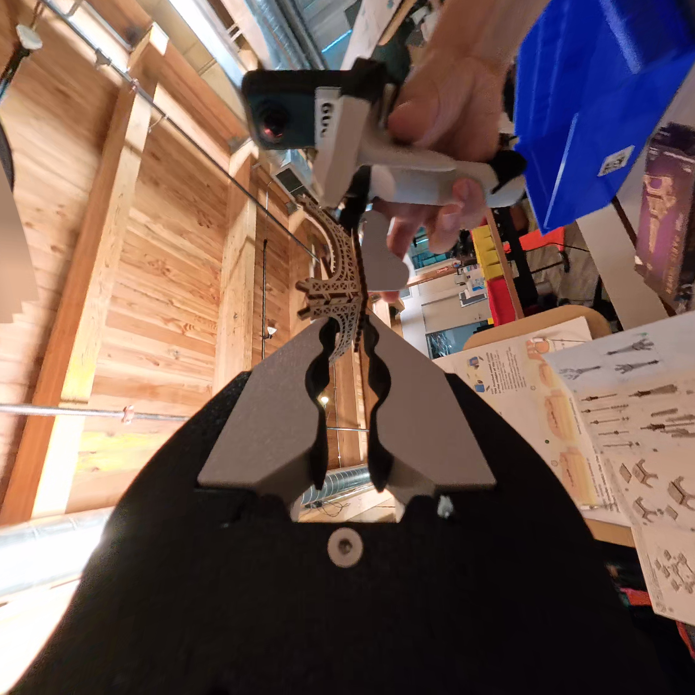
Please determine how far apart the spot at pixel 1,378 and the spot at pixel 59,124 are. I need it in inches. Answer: Roughly 78.0 inches.
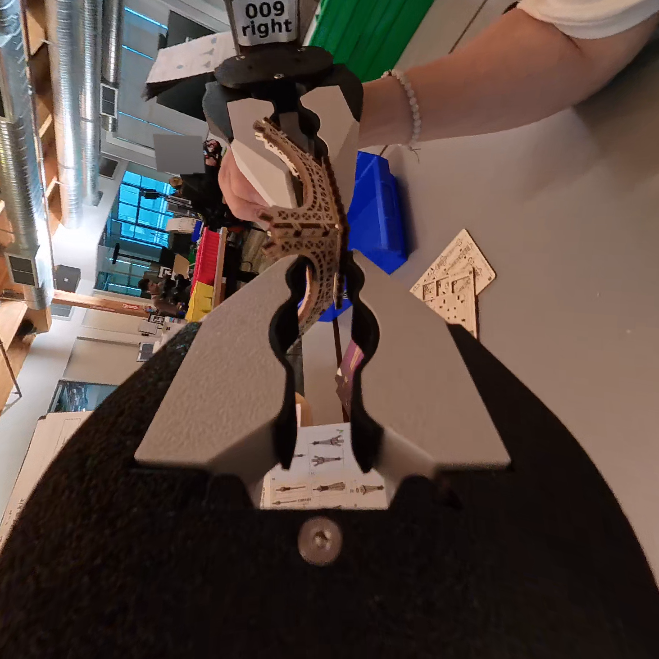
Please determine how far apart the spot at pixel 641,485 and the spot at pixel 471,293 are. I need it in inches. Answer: Roughly 9.1 inches.
